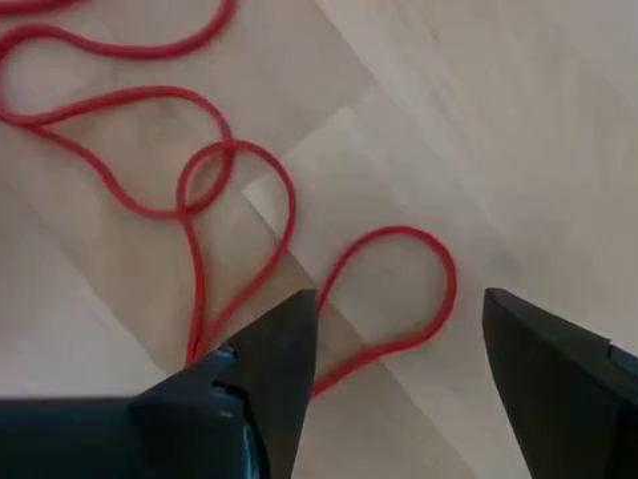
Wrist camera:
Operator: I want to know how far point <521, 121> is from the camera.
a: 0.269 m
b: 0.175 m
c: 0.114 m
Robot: c
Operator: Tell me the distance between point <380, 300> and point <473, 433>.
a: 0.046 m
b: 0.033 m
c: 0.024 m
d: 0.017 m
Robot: a
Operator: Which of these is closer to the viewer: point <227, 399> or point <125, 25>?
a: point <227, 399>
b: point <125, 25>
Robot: a
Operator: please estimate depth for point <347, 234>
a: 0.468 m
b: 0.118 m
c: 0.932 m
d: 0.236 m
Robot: b
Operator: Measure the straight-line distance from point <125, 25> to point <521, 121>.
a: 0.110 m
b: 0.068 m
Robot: a
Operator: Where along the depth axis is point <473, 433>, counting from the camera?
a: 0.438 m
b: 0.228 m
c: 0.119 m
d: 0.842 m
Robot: c
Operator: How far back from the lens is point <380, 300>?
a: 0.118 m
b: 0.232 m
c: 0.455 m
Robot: a
